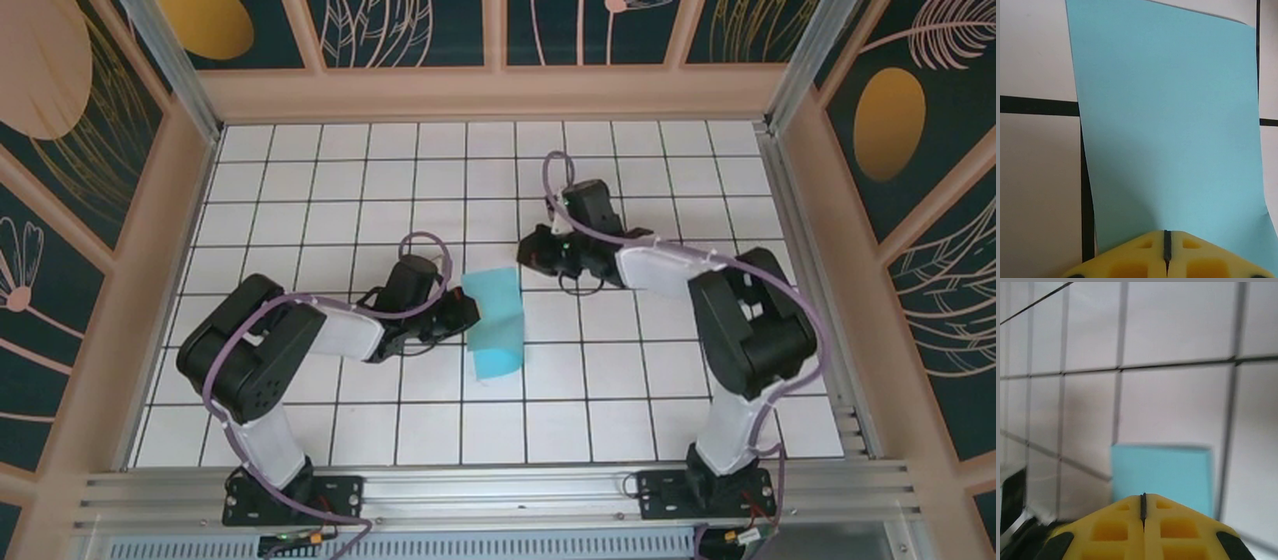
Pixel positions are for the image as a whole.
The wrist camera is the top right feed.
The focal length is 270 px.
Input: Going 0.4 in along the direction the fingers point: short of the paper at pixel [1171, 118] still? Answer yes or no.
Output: yes
